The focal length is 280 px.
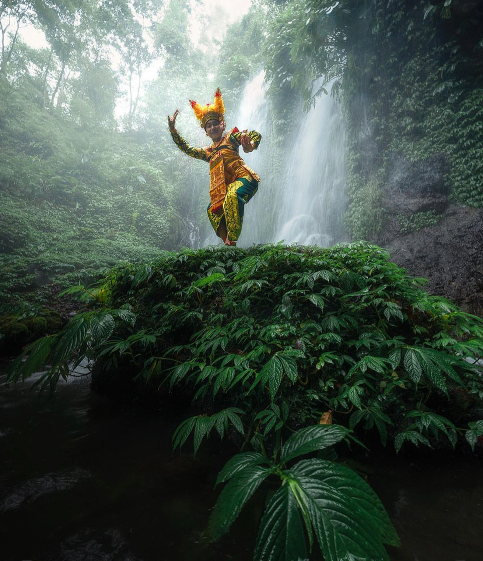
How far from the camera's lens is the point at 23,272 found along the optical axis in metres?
7.48

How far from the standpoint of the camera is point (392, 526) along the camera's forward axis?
2.60 ft

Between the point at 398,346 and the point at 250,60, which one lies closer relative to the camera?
the point at 398,346

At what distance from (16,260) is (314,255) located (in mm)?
8667

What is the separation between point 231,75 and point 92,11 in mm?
13274

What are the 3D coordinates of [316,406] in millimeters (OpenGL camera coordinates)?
(397, -661, -1479)

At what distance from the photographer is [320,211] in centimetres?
966

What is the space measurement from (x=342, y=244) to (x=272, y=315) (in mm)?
2345

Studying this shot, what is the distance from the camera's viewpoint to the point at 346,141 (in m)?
9.30

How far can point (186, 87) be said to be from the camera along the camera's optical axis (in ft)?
89.7

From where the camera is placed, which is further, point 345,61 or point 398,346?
point 345,61

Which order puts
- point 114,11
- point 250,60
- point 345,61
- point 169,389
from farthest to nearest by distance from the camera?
point 114,11 → point 250,60 → point 345,61 → point 169,389

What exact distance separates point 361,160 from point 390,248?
3.43m

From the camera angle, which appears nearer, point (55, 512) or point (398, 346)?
point (55, 512)

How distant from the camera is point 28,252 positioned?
8.53 meters

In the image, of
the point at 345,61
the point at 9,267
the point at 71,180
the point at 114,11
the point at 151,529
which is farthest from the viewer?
the point at 114,11

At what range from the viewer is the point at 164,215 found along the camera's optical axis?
46.3ft

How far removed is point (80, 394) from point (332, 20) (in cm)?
1085

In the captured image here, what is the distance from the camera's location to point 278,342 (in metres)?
1.64

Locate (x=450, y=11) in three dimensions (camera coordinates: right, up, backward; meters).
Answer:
(4.78, 6.14, -6.31)

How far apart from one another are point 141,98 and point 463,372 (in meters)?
32.1

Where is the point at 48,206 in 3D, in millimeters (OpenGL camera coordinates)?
(-7916, 3066, -11590)

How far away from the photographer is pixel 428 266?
251 inches
